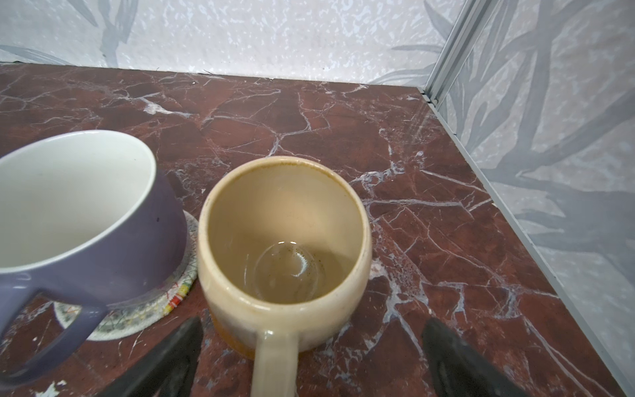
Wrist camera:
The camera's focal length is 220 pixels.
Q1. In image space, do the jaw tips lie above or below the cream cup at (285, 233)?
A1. The jaw tips appear below the cream cup at (285, 233) in the image.

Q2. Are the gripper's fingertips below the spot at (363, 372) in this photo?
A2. No.

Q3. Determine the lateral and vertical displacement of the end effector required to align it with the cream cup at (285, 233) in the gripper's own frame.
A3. Shift 1.8cm to the left and 2.0cm down.

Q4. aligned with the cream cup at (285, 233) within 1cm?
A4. No

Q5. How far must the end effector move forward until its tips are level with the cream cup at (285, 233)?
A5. Looks like 9.4cm.

